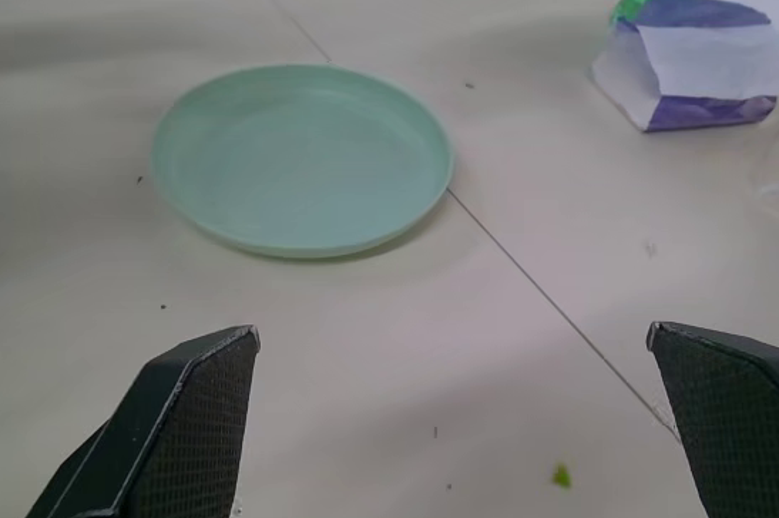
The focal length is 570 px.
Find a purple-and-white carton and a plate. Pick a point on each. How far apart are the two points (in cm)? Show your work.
Purple-and-white carton: at (691, 63), depth ~ 44.0 cm
Plate: at (302, 155), depth ~ 38.6 cm
Difference across the image ~ 30.9 cm
Depth difference = 44.0 - 38.6 = 5.4 cm
Straight-line distance = sqrt(difference across the image**2 + depth difference**2) = sqrt(30.9**2 + 5.4**2) = 31.4 cm
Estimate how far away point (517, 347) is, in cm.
30.4
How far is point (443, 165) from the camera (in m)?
0.38
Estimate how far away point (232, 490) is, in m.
0.09
